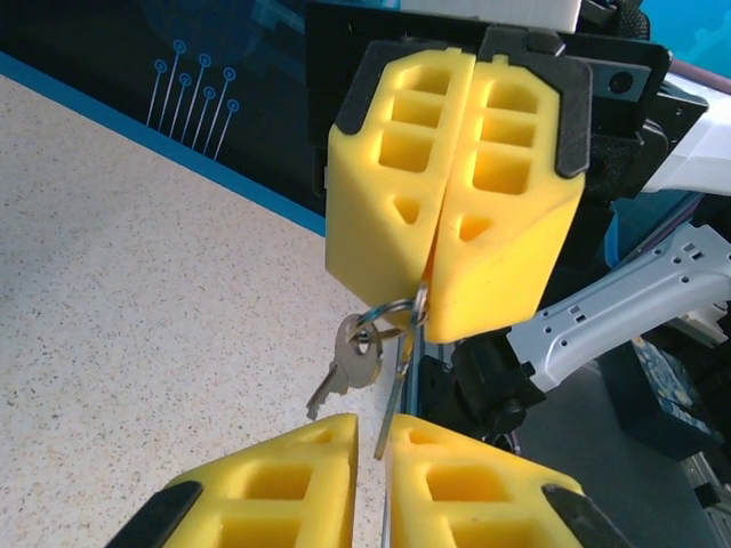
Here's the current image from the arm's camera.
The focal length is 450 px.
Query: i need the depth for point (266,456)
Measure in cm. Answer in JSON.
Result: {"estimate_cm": 7.1}
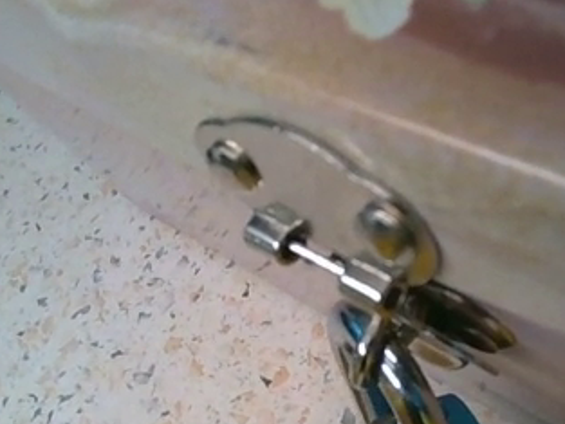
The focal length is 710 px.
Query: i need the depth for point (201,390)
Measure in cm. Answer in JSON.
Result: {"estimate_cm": 14.4}
